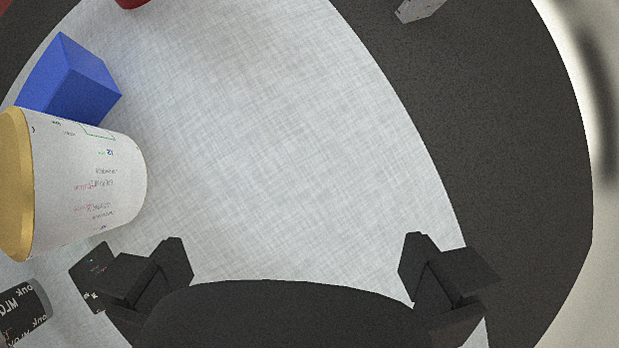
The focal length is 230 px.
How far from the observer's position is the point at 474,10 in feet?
4.315

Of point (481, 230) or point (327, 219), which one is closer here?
point (327, 219)

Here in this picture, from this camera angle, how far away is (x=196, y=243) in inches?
5.99

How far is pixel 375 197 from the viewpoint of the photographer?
0.171 meters

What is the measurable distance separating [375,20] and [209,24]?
1394 millimetres

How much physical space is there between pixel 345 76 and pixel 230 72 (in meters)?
0.087

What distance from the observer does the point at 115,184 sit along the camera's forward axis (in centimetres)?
10.2

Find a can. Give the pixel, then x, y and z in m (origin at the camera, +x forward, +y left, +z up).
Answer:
(76, 181), at (0.069, 0.109, -0.004)

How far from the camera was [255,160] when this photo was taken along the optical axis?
6.22 inches

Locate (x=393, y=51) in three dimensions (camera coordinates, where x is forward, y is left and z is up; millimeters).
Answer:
(1182, -499, 728)

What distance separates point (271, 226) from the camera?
16.0 centimetres

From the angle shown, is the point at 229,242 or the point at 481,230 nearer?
the point at 229,242

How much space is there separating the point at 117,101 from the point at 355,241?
8.91 inches

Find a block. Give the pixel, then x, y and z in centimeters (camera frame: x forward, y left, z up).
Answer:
(77, 88), at (9.1, 15.5, 5.7)

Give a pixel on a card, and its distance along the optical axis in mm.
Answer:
[90, 272], 134 mm

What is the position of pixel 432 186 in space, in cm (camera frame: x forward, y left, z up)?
(17.8, -10.5, -1.1)

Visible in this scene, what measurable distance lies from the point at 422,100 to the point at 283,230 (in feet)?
4.388

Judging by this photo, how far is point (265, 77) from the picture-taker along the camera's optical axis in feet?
0.520

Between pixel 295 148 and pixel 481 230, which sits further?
pixel 481 230

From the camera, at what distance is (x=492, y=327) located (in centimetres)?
138.1
